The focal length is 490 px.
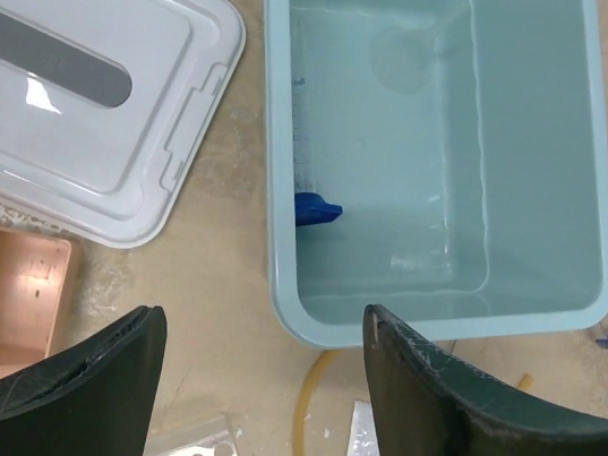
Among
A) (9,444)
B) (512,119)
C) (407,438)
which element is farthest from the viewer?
(512,119)

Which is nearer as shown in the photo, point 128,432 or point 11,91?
point 128,432

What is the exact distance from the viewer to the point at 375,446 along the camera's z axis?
39.8cm

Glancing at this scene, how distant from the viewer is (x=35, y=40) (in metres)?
0.343

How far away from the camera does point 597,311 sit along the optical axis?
293 mm

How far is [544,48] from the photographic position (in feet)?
1.120

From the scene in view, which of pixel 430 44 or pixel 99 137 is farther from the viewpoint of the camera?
pixel 430 44

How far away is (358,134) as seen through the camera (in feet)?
1.365

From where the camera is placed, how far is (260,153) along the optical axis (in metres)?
0.396

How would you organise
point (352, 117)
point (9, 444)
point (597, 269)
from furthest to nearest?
point (352, 117)
point (597, 269)
point (9, 444)

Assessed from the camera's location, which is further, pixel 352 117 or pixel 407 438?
pixel 352 117

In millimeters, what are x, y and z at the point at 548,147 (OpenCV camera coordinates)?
(167, -55, 337)

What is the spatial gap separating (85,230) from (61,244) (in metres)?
0.021

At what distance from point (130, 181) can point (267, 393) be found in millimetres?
194

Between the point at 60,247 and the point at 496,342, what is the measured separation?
14.64 inches

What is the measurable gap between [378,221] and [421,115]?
104mm

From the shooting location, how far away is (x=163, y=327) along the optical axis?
0.474 ft

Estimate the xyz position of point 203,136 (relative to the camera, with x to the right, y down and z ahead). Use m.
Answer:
(-0.079, -0.071, 0.376)

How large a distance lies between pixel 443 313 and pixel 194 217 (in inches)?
7.84

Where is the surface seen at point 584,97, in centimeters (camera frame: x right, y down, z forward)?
(17.7, -8.2, 31.1)

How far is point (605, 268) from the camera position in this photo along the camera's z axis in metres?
0.297

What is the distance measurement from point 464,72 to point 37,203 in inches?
13.98

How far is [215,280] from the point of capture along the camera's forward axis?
0.377 m
